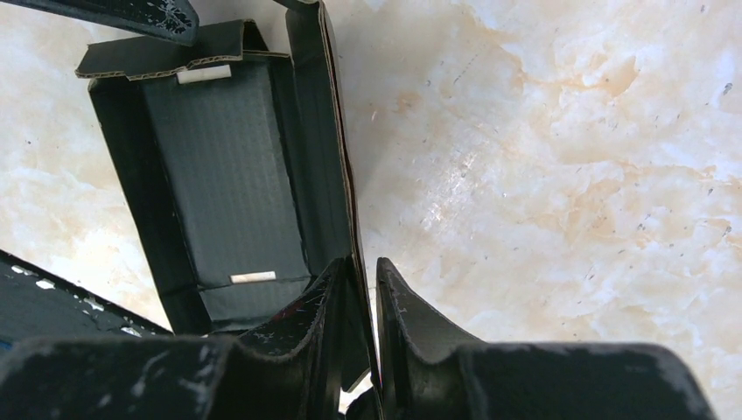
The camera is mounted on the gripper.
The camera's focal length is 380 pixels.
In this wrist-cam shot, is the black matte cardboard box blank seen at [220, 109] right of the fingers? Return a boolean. False
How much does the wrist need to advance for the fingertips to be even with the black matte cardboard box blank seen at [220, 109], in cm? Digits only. 9.3
